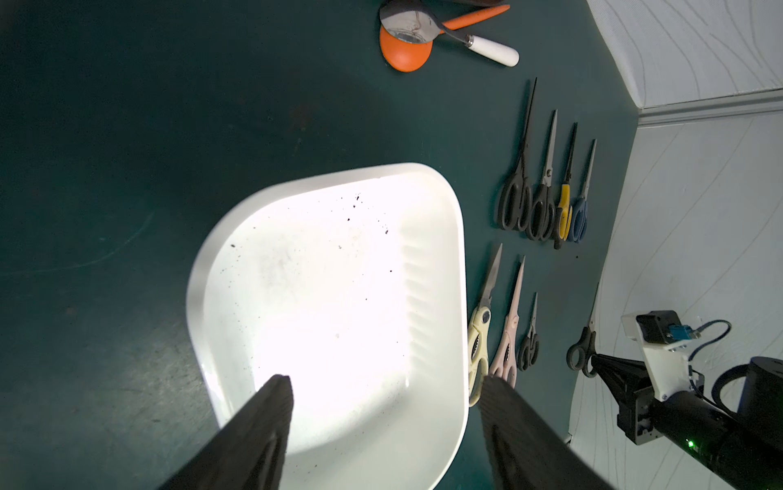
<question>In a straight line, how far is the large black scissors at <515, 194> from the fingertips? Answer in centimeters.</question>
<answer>28.7 centimetres</answer>
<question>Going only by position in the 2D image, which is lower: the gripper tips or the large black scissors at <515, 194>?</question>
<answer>the gripper tips</answer>
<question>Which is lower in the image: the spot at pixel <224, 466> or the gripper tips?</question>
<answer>the spot at pixel <224, 466></answer>
